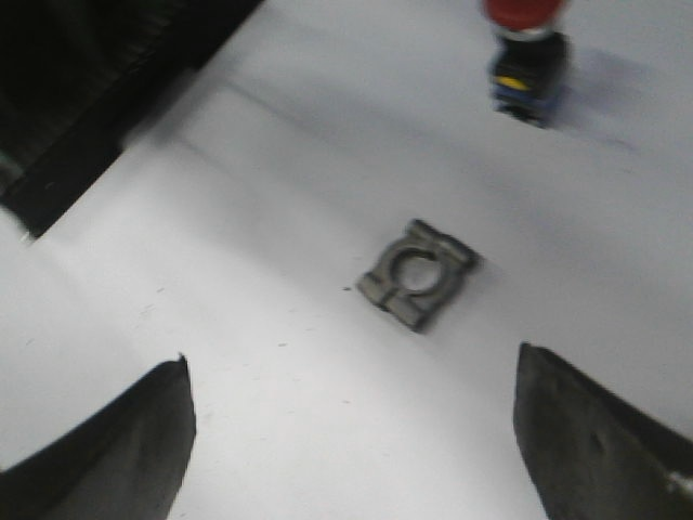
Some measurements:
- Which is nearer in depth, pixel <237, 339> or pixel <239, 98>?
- Pixel <237, 339>
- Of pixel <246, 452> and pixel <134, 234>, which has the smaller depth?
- Pixel <246, 452>
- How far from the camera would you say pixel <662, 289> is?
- ~251 millimeters
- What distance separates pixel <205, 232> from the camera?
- ~343 millimeters
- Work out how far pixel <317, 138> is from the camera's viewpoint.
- ~350 millimeters
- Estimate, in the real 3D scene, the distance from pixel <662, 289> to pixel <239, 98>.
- ~292 millimeters
